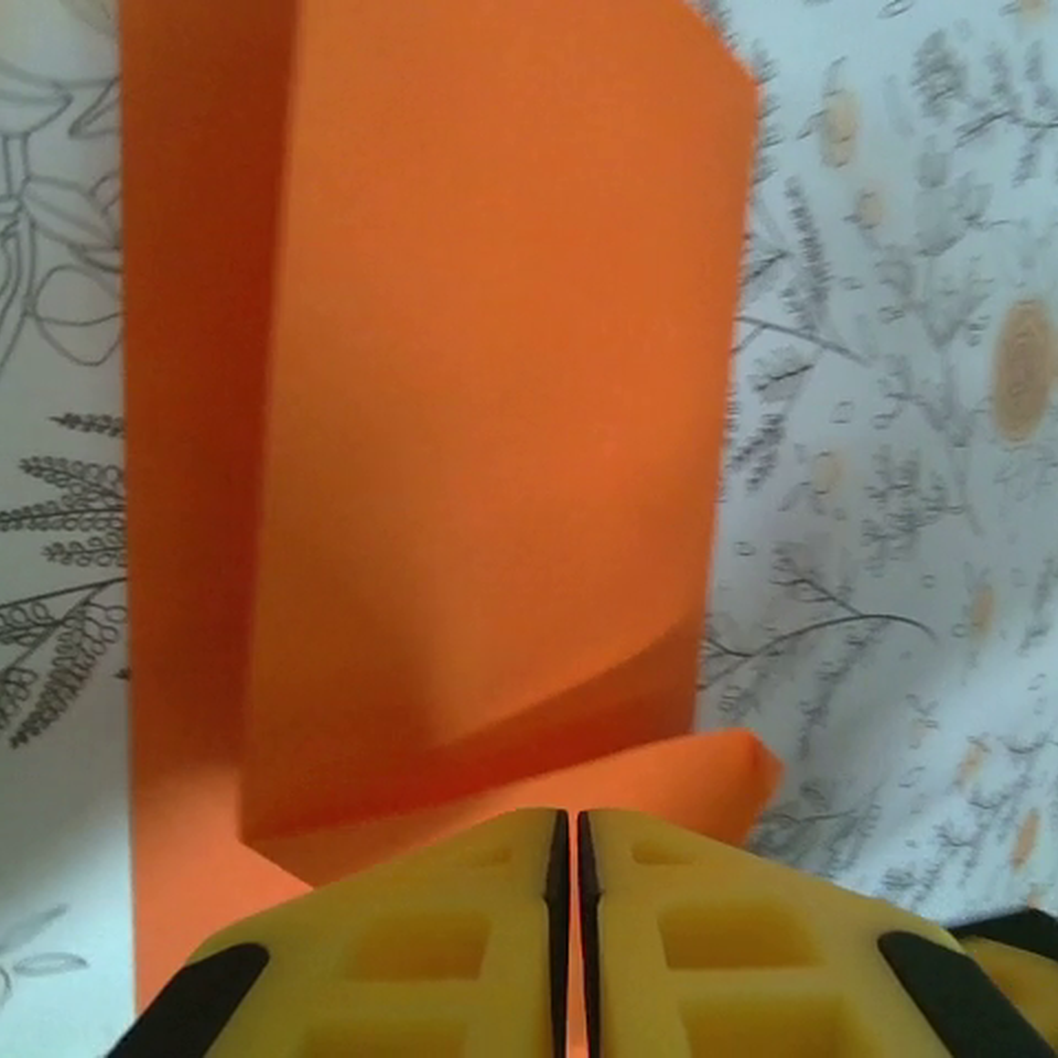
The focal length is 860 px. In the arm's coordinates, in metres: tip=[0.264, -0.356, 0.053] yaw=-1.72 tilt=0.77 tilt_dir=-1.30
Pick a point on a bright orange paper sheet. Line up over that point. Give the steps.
Bright orange paper sheet: at (435, 230)
Going straight down, the gripper lands at: (412, 752)
Offset right in the picture ≈ 0.005 m
Offset up in the picture ≈ 0.068 m
Picture right, in the arm's axes = (cos(yaw), sin(yaw)) = (cos(-1.72), sin(-1.72)) = (-0.149, -0.989)
Picture up, in the arm's axes = (-sin(yaw), cos(yaw)) = (0.989, -0.149)
Move = offset right × picture right + offset up × picture up = 0.005 × (-0.149, -0.989) + 0.068 × (0.989, -0.149) = (0.067, -0.015) m
Target = tip + move = (0.264, -0.356) + (0.067, -0.015) = (0.331, -0.371) m
Distance to move = √(0.067² + (-0.015)²) = 0.069 m
Lined up to begin with (within 0.02 m)? 0.069 ≥ 0.02, so no
